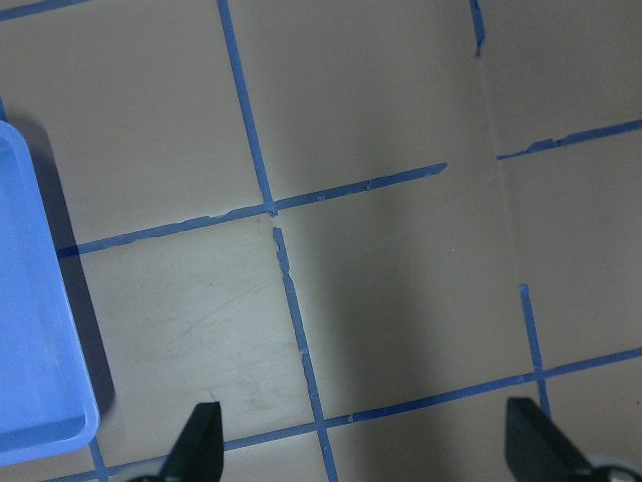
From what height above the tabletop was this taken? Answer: 477 mm.
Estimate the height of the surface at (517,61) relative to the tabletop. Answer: 0 mm.
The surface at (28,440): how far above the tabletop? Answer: 20 mm.
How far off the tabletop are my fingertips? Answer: 323 mm.
